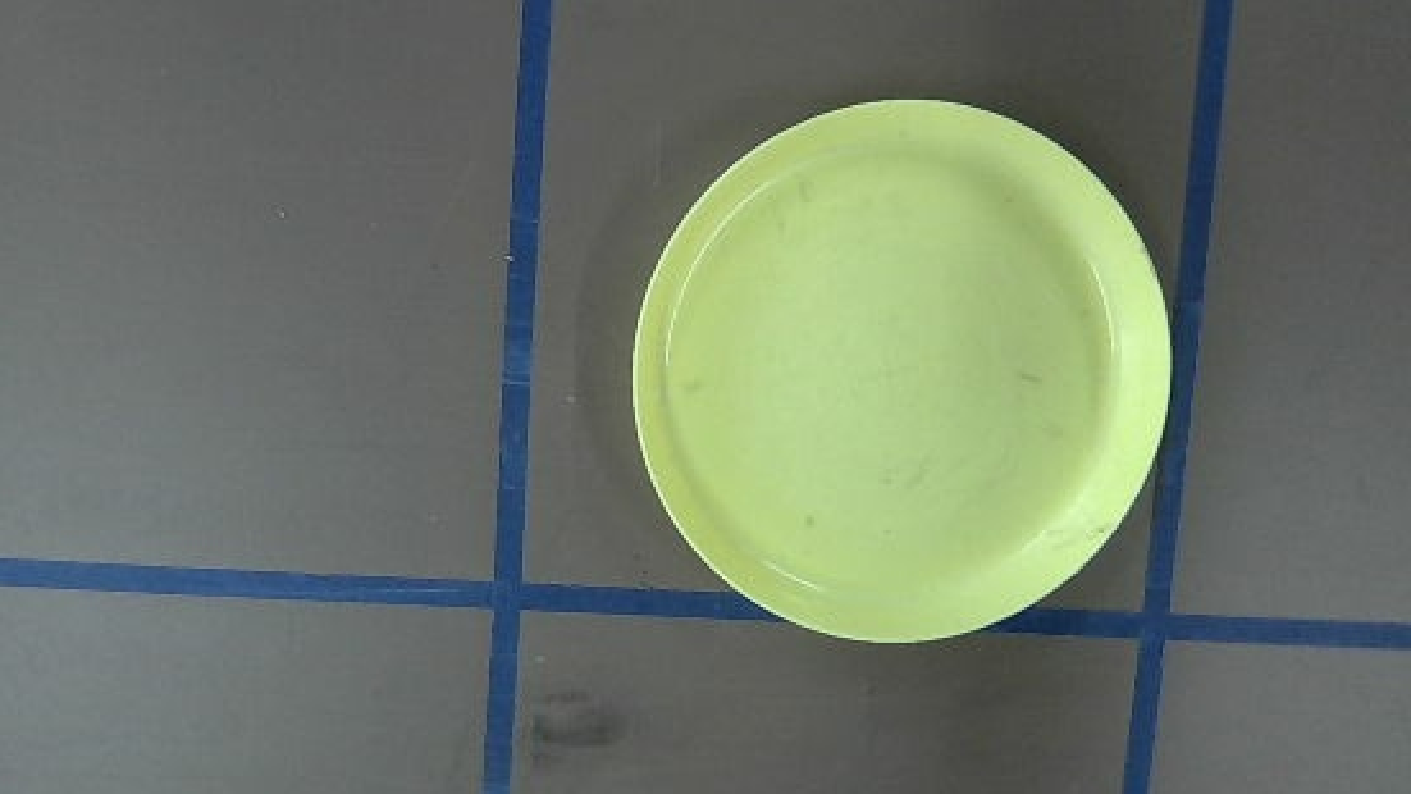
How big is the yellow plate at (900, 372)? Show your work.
True span ~ 18.7 cm
Opposite edges: (708, 565), (1096, 177)
Span in pixels = sqrt((1096 - 708)**2 + (565 - 177)**2) = 549 px
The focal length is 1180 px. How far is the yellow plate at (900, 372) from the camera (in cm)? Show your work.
Distance = focal length * true span / span in pixels = 1180 * 18.7 / 549 = 40.2 cm
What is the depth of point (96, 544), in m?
0.420
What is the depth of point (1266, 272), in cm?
42.3
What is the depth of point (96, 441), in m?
0.416
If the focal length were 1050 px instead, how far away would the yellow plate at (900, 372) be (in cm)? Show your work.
Distance = focal length * true span / span in pixels = 1050 * 18.7 / 549 = 35.8 cm
